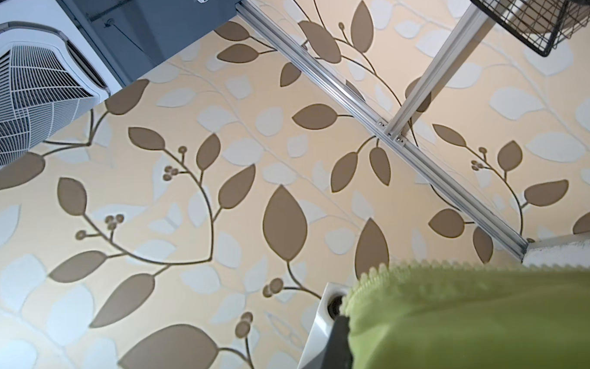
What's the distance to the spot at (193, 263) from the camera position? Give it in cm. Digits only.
63.0
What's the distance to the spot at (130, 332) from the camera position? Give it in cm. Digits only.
59.4
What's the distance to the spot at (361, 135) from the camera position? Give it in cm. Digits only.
73.6
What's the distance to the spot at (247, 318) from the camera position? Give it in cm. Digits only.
60.4
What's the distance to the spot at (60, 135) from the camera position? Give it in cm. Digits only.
69.1
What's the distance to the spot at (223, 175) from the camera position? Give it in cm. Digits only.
68.5
